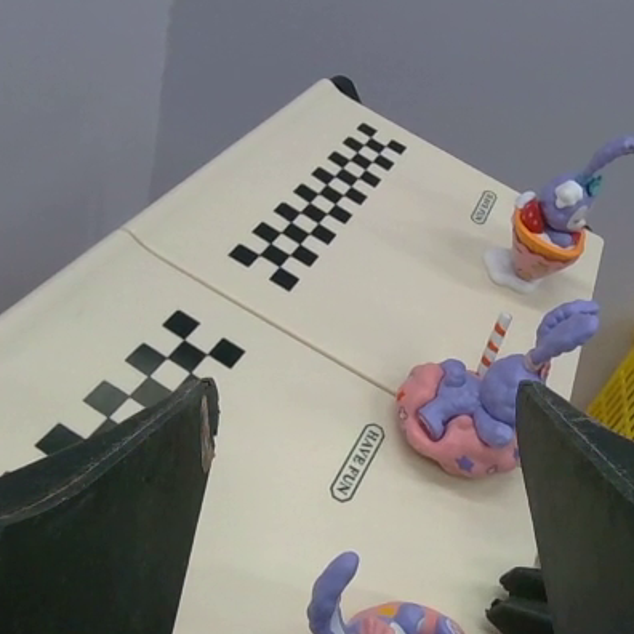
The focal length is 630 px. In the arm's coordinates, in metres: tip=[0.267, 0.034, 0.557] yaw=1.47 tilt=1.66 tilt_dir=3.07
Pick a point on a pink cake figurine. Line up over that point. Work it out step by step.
Pink cake figurine: at (457, 413)
Spot straight below the gripper: (258, 581)
Gap right in the picture ≈ 0.070 m
Gap up in the picture ≈ 0.071 m
Picture right, in the arm's axes = (cos(yaw), sin(yaw)) = (cos(1.47), sin(1.47)) = (0.101, 0.995)
Picture up, in the arm's axes = (-sin(yaw), cos(yaw)) = (-0.995, 0.101)
Move = gap right × picture right + gap up × picture up = 0.070 × (0.101, 0.995) + 0.071 × (-0.995, 0.101) = (-0.064, 0.077) m
New position = tip + move = (0.267, 0.034) + (-0.064, 0.077) = (0.203, 0.111) m
Length of the move = √((-0.064)² + 0.077²) = 0.100 m
Lined up to begin with (within 0.02 m)? 0.100 ≥ 0.02, so no
